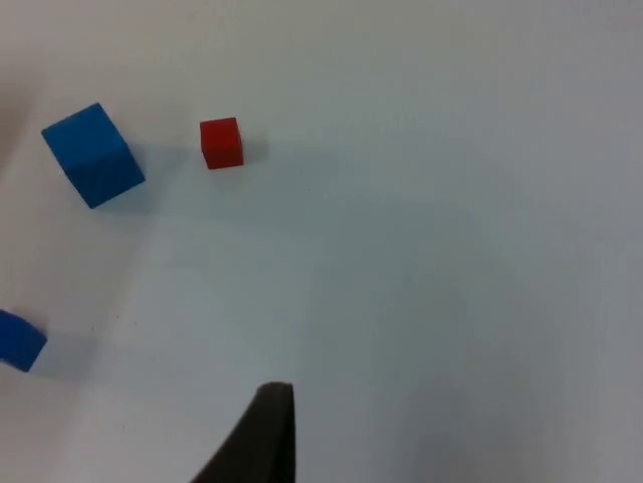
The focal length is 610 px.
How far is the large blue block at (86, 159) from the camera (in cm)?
44.6
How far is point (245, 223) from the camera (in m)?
0.48
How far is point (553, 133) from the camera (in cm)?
51.4
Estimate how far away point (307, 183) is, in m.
0.50
